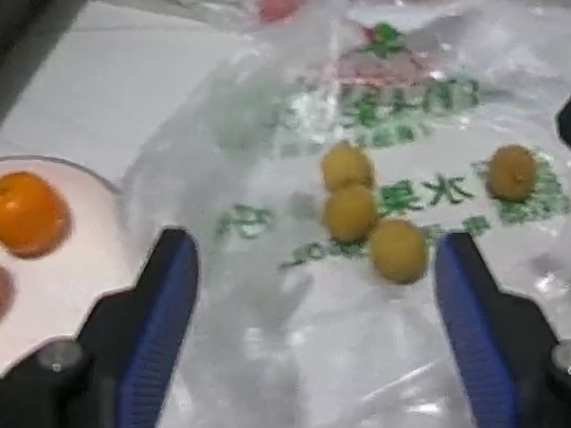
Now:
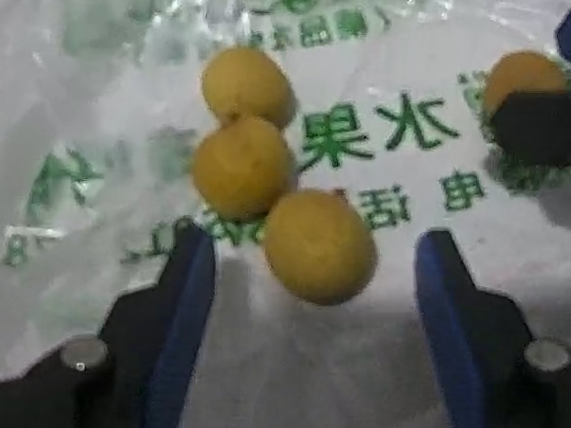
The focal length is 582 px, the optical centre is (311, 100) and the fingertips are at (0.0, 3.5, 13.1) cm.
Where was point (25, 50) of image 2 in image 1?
[196, 146]
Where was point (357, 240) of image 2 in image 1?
[421, 249]
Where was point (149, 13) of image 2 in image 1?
[275, 125]
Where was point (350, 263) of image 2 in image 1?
[419, 260]
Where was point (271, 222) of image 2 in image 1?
[370, 242]
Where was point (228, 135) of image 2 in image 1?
[344, 193]
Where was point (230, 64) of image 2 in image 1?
[339, 153]
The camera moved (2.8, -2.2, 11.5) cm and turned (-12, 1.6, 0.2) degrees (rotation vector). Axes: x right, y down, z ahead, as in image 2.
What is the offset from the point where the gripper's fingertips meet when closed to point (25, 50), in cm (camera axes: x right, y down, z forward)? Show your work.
In image 1: (196, 146)
Lens distortion: too large to triangulate
Depth by eye ≈ 17.4 cm
Right of the camera ≈ -9.4 cm
Down from the camera ≈ -1.6 cm
From the fingertips = (right, down, depth) - fingertips = (-9.4, -1.6, 17.4) - (0.0, 3.5, 13.1) = (-9.4, -5.1, 4.3) cm
Is that point where the fingertips would close? no
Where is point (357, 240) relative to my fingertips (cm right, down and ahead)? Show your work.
In image 1: (421, 249)
Lens distortion: small
Without the rotation = (421, 249) rotated by (12, -1.6, -0.2) degrees = (401, 123)
Disparity in y = 123 - 240 = -117 px
Pixels from centre = 123 - 100 = 23 px
Depth = (focal length * move down - pixels from centre * move ahead) / disparity = (582 * (-2.2) - 23 * 11.5) / (-117) = (-1280.4 - 264.5) / (-117) = -1544.9 / (-117) = 13.2 cm
Right of the camera = (x - centre x) * depth / focal length = (357 - 311) * 13.2 / 582 = 1.0 cm
Down from the camera = (y - centre y) * depth / focal length = (240 - 100) * 13.2 / 582 = 3.2 cm
From the fingertips = (right, down, depth) - fingertips = (1.0, 3.2, 13.2) - (0.0, 3.5, 13.1) = (1.0, -0.3, 0.1) cm
Is that point where the fingertips would close? yes
